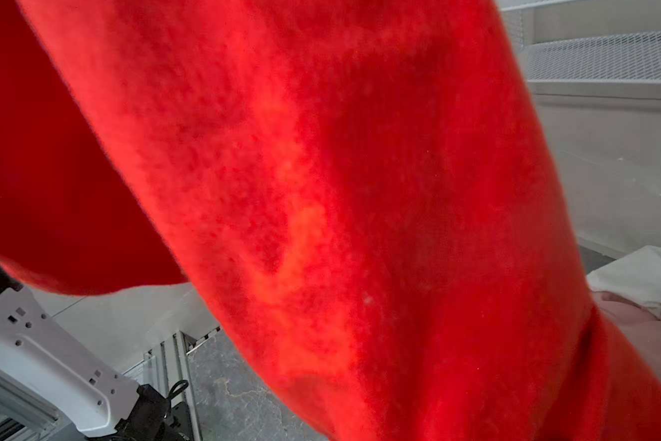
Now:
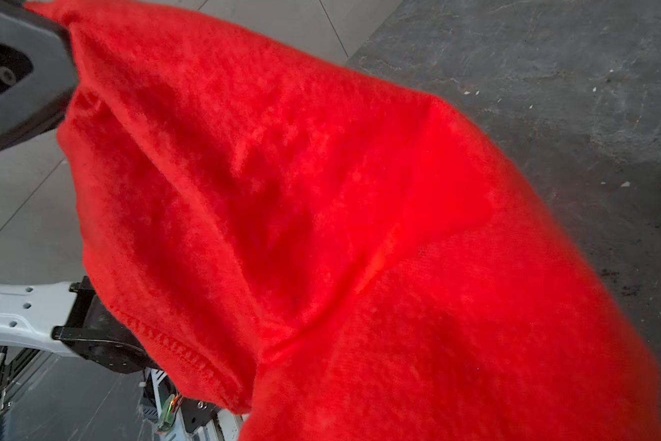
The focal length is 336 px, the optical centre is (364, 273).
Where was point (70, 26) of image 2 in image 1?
moved
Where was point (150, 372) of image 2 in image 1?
out of view
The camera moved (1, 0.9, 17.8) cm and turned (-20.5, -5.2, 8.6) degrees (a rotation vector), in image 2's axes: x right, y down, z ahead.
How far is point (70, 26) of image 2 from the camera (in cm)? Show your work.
Match in image 1: it moved, so can't triangulate
Depth ≈ 10.6 cm
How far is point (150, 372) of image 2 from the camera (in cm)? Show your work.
Match in image 1: out of view, so can't triangulate
Depth ≈ 49.3 cm
